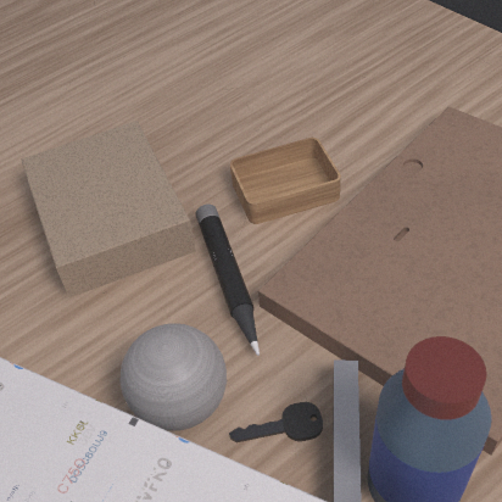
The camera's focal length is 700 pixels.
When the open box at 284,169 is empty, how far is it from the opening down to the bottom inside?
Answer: 0.7 inches
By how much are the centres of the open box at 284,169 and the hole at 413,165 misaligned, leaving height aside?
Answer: 3.4 inches
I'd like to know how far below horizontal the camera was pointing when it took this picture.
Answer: 49°
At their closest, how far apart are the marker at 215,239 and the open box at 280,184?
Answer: 0.7 inches
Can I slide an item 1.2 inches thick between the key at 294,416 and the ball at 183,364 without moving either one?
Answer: No
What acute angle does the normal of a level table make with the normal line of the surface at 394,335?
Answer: 0°
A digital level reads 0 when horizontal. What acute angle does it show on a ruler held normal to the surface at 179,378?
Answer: 54°
